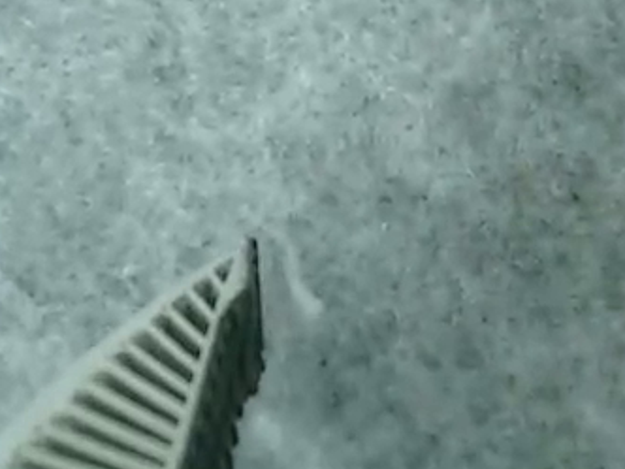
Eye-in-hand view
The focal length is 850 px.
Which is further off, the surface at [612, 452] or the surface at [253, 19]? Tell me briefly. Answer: the surface at [612, 452]
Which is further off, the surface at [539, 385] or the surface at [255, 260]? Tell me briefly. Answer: the surface at [539, 385]
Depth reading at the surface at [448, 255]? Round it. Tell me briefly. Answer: Maybe 14 centimetres.
